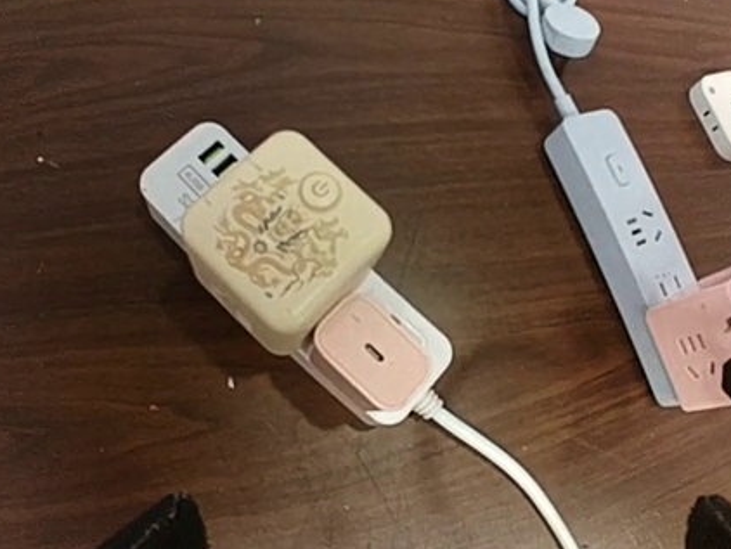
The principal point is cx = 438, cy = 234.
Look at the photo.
> How would the fingertips need to move, in inches along the camera axes x right, y down, z forward, to reach the plug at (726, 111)? Give x, y, z.
(8.2, -5.6, 11.4)
> Compute the offset of the white power strip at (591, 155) from the fingertips (where they meet when closed) in the camera frame, x right, y down, z forward, in inches.
(3.3, -3.8, 8.7)
